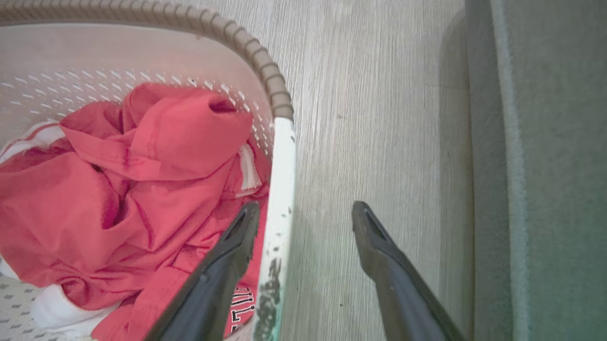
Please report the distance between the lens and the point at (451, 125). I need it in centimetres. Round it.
Approximately 27 cm.
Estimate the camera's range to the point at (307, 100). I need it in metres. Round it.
Approximately 0.29 m.
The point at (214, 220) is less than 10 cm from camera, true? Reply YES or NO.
NO.
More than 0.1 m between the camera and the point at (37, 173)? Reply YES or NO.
YES.
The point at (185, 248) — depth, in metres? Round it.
Approximately 0.20 m.
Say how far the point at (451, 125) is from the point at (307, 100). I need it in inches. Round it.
Approximately 7 in.
